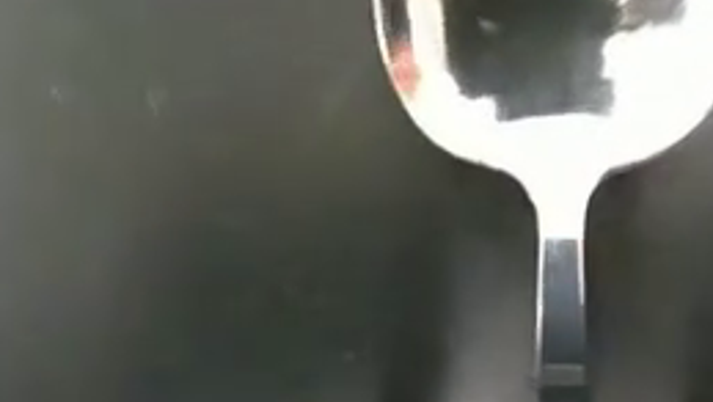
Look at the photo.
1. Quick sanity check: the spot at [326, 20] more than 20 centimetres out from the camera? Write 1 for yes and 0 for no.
0
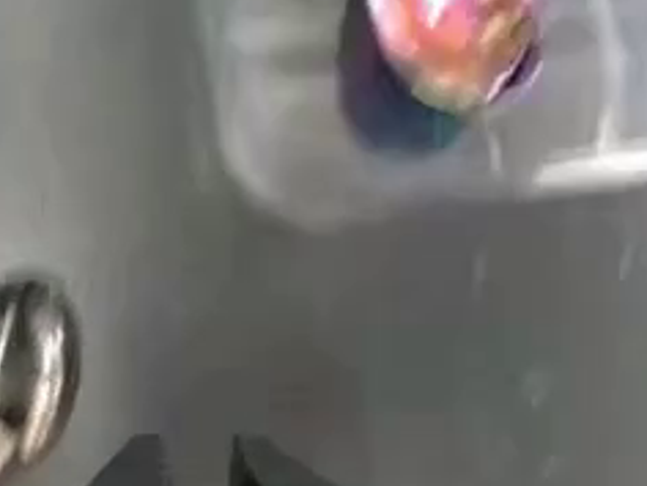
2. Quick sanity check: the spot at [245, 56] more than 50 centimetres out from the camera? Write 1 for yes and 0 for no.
0
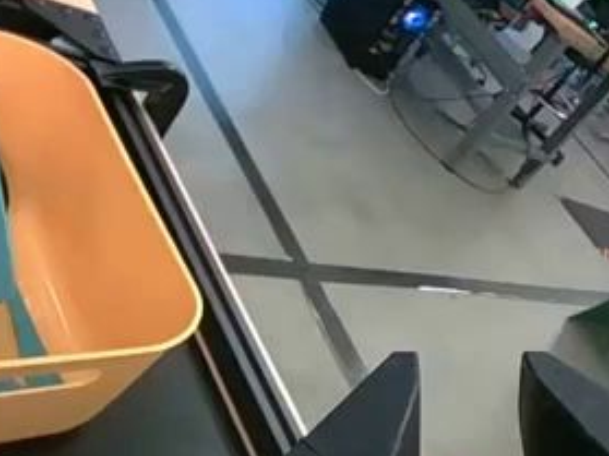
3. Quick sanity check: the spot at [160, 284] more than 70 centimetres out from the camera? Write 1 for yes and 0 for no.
0
